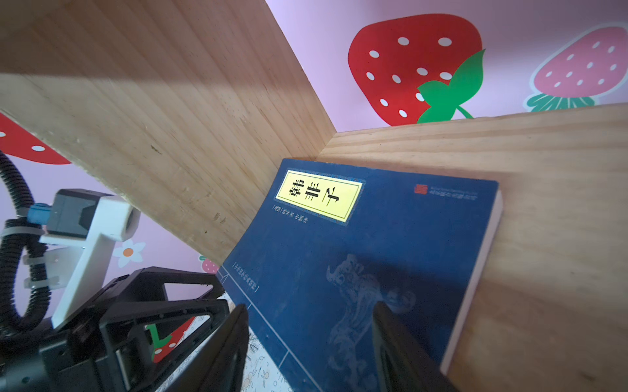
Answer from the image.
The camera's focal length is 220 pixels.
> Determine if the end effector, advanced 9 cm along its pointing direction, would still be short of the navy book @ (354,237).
no
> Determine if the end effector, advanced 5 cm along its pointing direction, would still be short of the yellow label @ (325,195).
yes
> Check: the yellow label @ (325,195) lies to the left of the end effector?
no
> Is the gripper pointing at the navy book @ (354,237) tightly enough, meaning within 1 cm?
no
